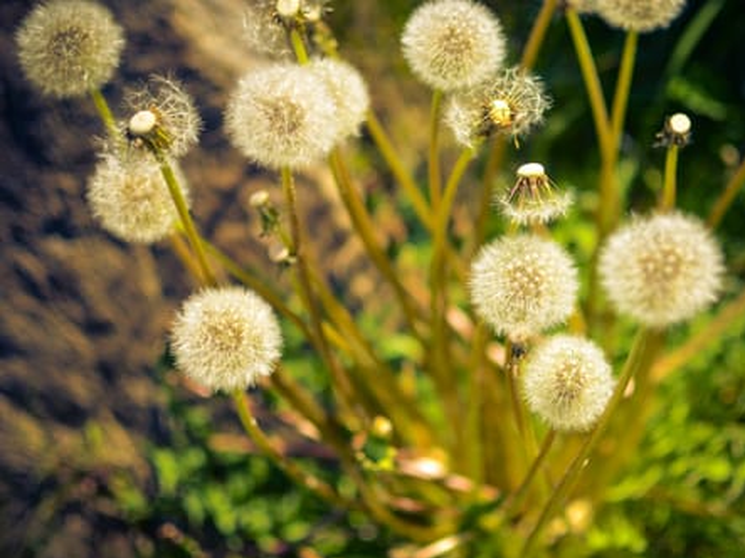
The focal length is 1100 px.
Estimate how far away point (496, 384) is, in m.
0.597
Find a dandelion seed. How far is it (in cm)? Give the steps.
Location: (661, 269)
Endpoints: (599, 274), (722, 263)
Size in the image = sqrt((722 - 599)^2 + (274 - 263)^2) = 123 px
True size: about 4.4 cm
Depth = focal length * true size / size in the image = 1100 * 4.4 / 123 = 39.3 cm
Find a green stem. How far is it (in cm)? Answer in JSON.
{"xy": [587, 446], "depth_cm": 42.7}
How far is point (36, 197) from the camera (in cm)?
59.2
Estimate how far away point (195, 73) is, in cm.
59.6
